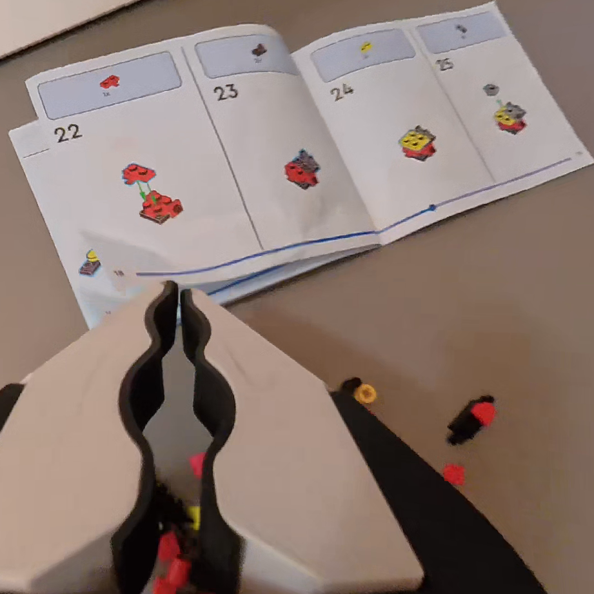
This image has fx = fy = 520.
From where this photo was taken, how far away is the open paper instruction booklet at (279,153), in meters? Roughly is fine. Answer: Around 0.22 m.
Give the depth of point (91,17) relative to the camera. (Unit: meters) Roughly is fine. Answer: About 0.23 m from the camera.
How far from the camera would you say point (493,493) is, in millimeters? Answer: Roughly 228 mm from the viewpoint.
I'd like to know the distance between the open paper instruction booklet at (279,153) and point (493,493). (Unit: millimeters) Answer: 163 mm
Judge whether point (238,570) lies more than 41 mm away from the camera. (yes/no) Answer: yes
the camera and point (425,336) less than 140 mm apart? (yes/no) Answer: no
